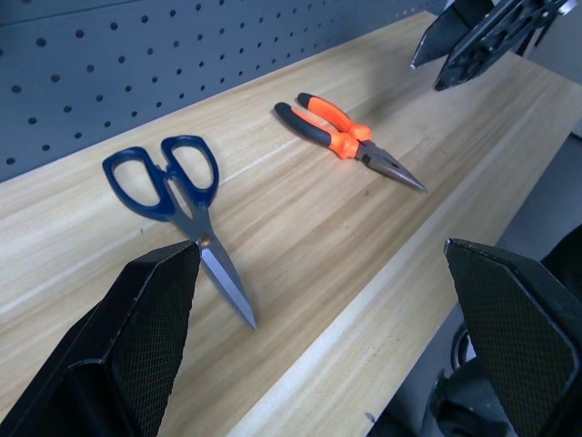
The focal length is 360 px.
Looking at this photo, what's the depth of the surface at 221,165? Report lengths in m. 0.300 meters.
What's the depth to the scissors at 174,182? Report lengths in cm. 27.7 centimeters.
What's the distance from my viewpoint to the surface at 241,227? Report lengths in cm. 26.4 centimeters.
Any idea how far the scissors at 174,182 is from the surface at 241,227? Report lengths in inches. 2.6 inches.
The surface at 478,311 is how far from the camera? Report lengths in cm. 8.6 centimeters.
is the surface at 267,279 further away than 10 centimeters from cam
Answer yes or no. Yes.
